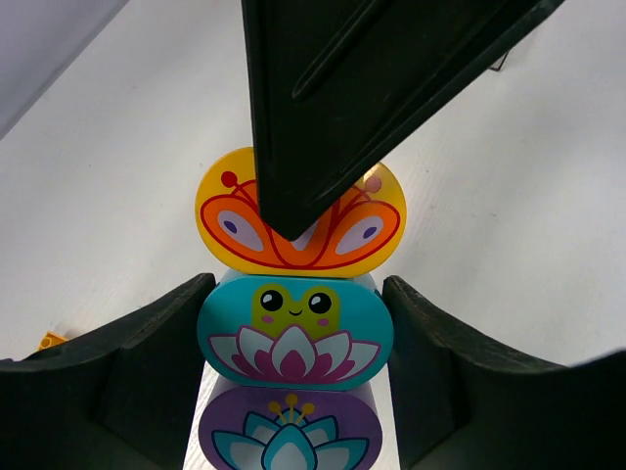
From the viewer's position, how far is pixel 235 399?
124 mm

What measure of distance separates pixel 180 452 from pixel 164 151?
323mm

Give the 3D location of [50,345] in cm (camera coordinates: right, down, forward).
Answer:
(-20.6, 8.3, 30.0)

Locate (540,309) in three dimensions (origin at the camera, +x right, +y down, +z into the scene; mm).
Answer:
(181, 54, 296)

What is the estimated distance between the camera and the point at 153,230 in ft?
1.145

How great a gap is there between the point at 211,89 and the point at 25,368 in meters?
0.388

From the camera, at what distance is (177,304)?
11.1 cm

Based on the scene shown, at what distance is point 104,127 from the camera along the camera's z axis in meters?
0.393

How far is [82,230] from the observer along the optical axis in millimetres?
356

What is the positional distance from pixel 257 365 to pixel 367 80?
3.48 inches

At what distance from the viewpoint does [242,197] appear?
0.366 ft

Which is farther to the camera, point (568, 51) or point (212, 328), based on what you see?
point (568, 51)

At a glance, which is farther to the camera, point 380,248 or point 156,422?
point 380,248

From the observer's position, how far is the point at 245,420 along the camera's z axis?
0.125 metres

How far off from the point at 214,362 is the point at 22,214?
355 mm

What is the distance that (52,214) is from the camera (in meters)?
0.364

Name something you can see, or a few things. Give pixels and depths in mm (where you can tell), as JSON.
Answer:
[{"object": "teal frog brick", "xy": [292, 331], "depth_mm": 118}, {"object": "small orange brick", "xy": [49, 341]}, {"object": "orange butterfly brick", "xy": [227, 222], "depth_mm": 113}]

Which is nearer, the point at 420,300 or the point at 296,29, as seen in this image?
the point at 296,29
